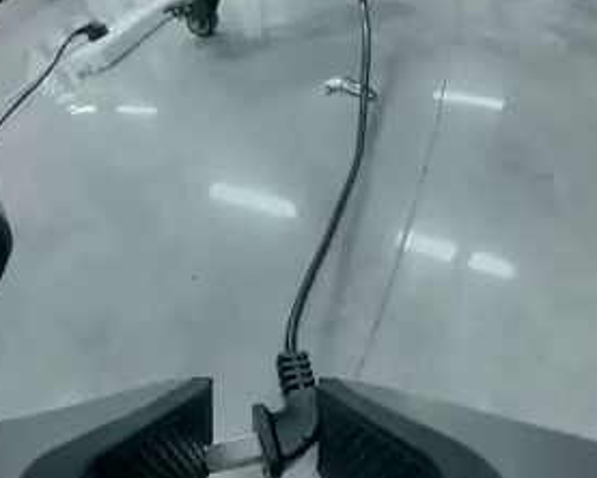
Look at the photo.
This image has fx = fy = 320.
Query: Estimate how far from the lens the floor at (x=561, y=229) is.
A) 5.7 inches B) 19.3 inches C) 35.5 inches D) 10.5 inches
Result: A
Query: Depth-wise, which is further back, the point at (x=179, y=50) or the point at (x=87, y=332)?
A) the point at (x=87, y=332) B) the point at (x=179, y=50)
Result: B
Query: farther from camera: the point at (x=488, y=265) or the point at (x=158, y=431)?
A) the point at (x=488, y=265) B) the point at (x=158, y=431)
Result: A
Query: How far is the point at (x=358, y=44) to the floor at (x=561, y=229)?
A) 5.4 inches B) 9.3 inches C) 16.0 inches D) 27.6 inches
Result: B
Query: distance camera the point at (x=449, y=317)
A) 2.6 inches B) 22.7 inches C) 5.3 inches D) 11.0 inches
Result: C
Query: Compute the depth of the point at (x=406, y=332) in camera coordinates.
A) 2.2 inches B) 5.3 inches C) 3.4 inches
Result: B
